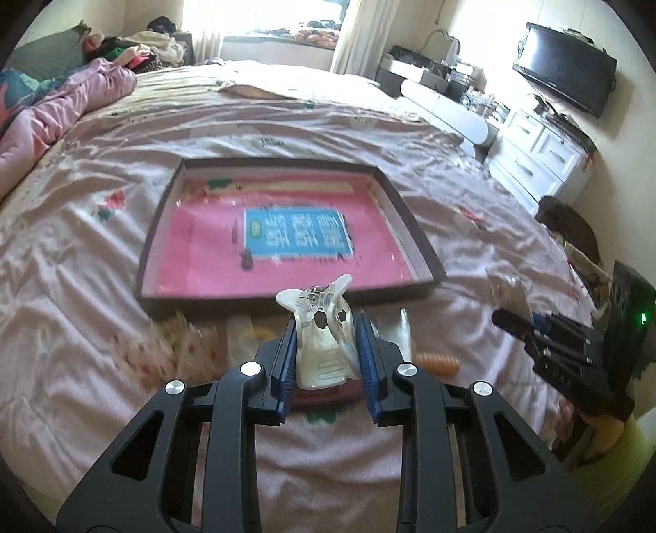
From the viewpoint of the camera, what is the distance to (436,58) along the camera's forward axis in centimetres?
197.6

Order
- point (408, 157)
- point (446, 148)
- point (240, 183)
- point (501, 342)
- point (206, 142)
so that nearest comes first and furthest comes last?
point (501, 342)
point (240, 183)
point (206, 142)
point (408, 157)
point (446, 148)

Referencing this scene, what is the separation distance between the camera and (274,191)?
334 millimetres

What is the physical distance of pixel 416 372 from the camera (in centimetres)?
7.2

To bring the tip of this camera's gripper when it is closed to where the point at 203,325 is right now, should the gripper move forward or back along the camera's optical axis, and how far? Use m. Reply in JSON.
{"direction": "forward", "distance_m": 0.060}

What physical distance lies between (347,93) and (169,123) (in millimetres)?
768

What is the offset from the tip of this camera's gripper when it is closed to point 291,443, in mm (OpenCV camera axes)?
(-25, 95, 15)

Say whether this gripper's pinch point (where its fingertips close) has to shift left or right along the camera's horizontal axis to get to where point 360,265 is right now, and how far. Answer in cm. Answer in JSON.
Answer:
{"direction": "right", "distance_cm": 3.7}

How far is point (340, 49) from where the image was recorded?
1.89m

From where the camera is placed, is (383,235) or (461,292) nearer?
(461,292)

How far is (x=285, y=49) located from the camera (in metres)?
1.90

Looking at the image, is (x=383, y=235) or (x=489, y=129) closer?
(x=383, y=235)

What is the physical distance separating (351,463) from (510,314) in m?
0.18

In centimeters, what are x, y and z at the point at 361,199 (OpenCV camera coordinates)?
(5.1, -9.5, 37.0)

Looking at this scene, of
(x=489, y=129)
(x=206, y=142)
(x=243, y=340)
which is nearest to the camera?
(x=243, y=340)

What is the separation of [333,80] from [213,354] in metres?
1.43

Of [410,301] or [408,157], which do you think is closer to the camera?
[410,301]

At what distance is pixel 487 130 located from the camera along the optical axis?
1145 millimetres

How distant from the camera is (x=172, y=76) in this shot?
2.839 feet

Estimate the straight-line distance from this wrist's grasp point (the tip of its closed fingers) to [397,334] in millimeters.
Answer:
97

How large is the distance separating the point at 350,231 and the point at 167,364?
247 millimetres

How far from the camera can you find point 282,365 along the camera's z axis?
0.262 feet

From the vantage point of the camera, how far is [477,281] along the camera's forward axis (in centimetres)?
28.8

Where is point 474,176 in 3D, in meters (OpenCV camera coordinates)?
(0.393, -0.230, 0.567)

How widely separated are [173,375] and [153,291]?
0.317ft

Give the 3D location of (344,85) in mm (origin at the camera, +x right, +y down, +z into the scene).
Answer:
(87, -903, 1062)

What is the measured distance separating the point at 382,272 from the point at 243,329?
0.17 metres
